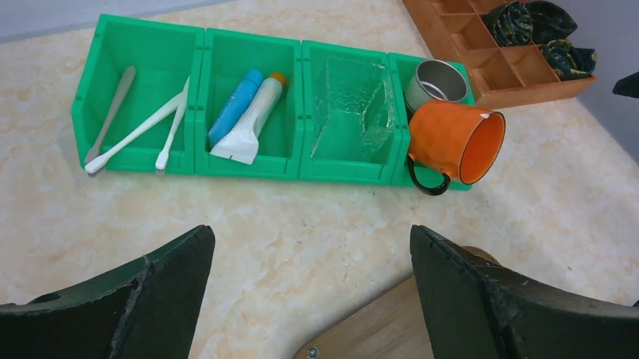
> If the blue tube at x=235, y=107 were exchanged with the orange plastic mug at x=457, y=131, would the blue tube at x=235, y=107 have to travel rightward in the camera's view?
yes
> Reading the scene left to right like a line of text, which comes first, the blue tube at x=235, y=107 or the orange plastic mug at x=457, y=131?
the blue tube
